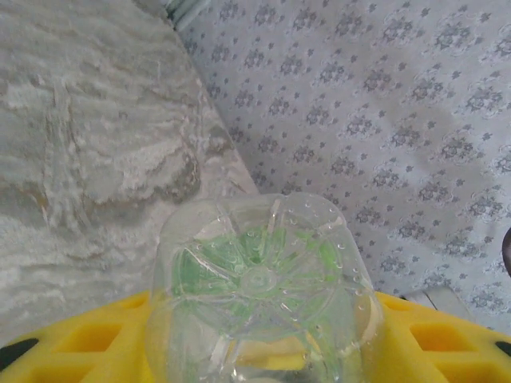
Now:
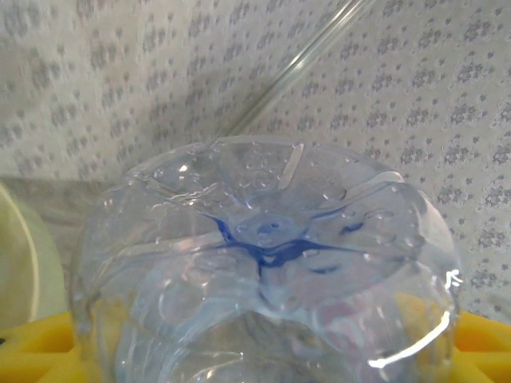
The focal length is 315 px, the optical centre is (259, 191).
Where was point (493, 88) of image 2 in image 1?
out of view
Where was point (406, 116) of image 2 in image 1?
out of view
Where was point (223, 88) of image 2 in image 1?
out of view
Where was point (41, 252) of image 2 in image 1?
out of view
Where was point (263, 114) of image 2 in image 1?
out of view
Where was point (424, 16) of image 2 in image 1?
out of view
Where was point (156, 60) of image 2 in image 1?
out of view
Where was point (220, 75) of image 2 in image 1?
out of view
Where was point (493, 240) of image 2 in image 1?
out of view
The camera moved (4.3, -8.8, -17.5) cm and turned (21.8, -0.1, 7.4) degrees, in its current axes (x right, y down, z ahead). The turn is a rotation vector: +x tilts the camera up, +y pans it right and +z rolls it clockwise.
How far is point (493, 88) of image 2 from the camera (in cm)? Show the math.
Same point in image 1: out of view, so can't triangulate
Depth by eye ≈ 63.9 cm
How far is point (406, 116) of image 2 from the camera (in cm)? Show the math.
Same point in image 1: out of view, so can't triangulate
Depth by eye ≈ 70.9 cm
